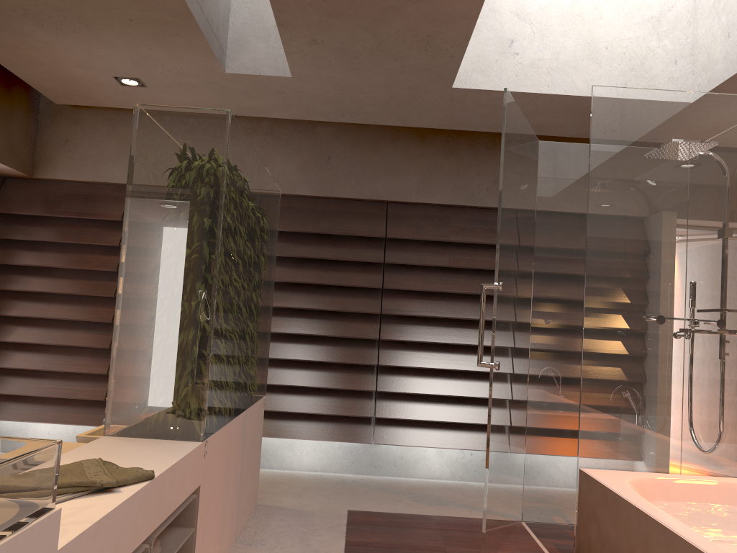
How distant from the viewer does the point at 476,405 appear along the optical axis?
4.72 metres

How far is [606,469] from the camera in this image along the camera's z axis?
2763 mm

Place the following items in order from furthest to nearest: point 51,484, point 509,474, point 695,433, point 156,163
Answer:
1. point 509,474
2. point 695,433
3. point 156,163
4. point 51,484

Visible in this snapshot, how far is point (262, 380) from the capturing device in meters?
3.52

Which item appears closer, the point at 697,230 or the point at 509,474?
the point at 697,230

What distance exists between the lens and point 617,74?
3837mm

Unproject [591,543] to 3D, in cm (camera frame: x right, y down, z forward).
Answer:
(89, 107, 255)

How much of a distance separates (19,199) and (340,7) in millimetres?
3177

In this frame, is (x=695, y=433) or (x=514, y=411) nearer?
(x=695, y=433)

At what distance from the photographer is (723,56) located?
350 centimetres

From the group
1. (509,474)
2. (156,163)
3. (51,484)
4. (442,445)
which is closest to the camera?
(51,484)

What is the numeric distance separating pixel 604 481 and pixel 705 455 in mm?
591

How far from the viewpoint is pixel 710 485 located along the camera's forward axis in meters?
2.66

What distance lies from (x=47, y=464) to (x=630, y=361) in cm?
239

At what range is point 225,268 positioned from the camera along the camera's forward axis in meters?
2.43

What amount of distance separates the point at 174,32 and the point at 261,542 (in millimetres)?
2588

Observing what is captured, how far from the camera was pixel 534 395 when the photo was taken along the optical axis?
144 inches

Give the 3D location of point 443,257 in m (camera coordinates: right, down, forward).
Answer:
(0.56, -0.14, 4.77)

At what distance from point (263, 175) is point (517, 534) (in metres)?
2.28

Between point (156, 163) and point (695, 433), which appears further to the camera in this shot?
point (695, 433)

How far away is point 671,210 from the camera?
9.35 ft

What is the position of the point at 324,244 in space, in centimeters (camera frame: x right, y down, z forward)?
(-33, -24, 479)

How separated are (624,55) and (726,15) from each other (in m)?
0.55
